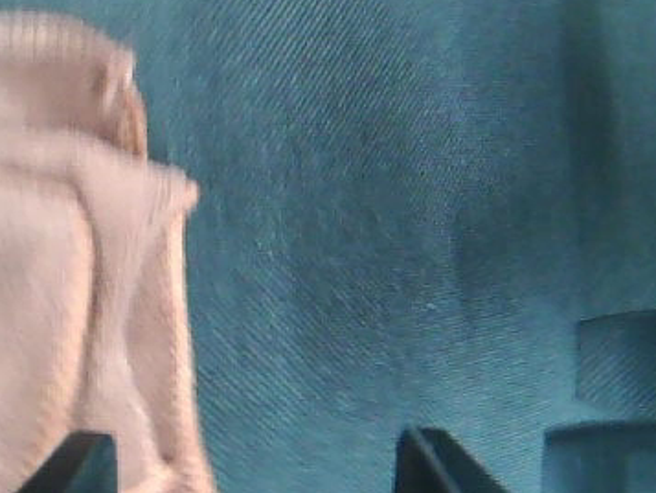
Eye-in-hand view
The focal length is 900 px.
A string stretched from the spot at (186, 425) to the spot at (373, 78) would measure 11.7 centimetres.
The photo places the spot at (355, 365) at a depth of 26.2 centimetres.
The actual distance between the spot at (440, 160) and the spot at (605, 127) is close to 9.4 centimetres.
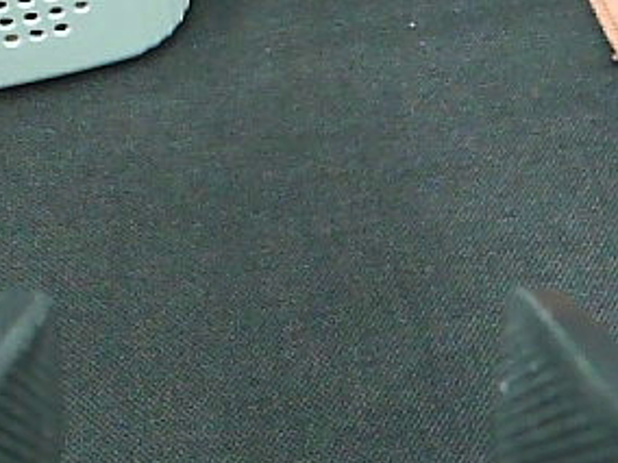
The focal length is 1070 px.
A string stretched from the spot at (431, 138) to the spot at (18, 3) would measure 17.5 centimetres.
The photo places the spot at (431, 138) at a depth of 44.1 centimetres.
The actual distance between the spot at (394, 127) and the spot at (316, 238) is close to 6.3 centimetres.
